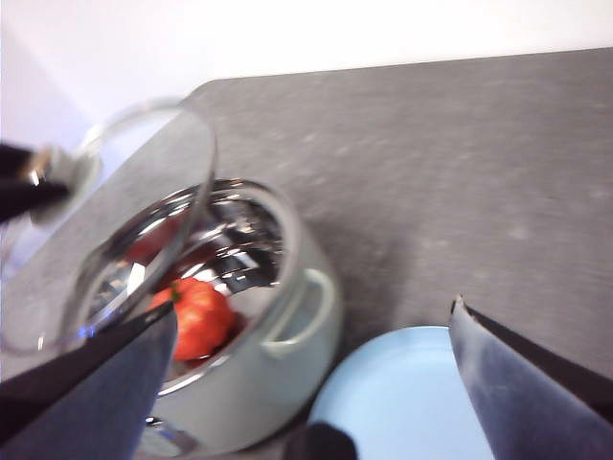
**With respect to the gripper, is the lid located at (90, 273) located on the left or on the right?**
In the photo, the lid located at (90, 273) is found to the left of the gripper.

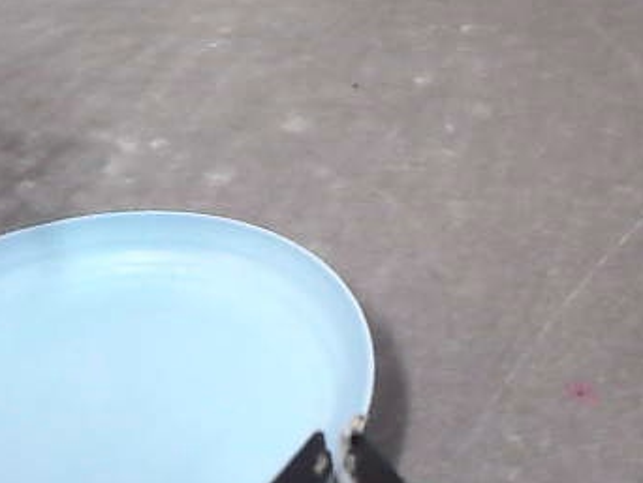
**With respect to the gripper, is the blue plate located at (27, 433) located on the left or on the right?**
In the photo, the blue plate located at (27, 433) is found to the left of the gripper.

